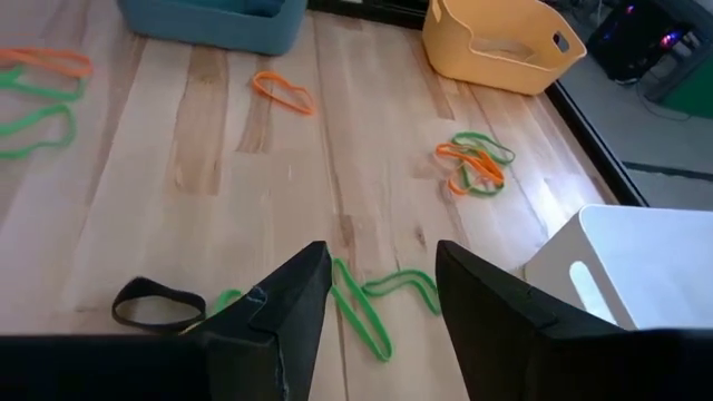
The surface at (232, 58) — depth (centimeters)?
40.2

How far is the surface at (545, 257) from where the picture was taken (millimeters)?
302

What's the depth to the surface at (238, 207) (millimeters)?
293

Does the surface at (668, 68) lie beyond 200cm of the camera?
Yes.

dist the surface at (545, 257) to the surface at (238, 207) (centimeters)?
25.6

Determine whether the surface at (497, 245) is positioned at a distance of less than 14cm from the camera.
No.

